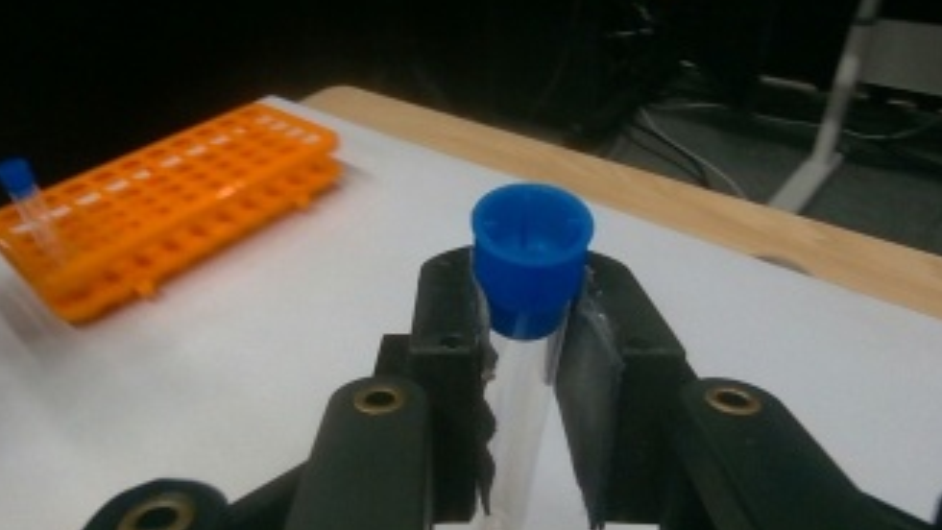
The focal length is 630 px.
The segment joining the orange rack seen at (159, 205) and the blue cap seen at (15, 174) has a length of 4 inches.
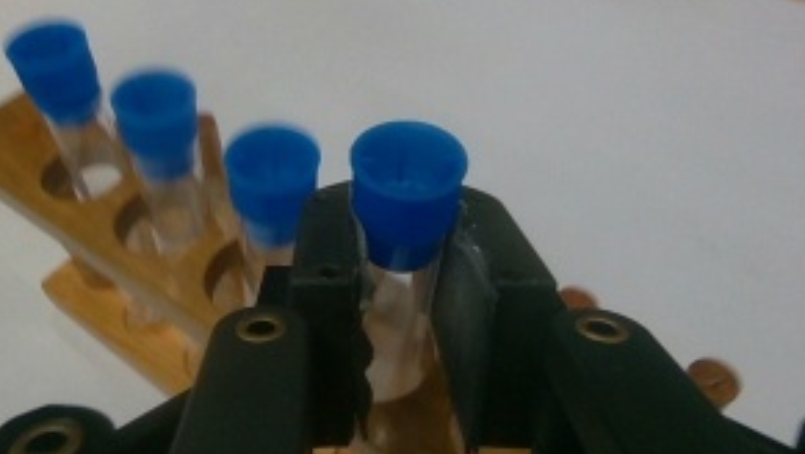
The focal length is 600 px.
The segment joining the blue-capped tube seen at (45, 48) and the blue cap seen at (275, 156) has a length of 3 inches.
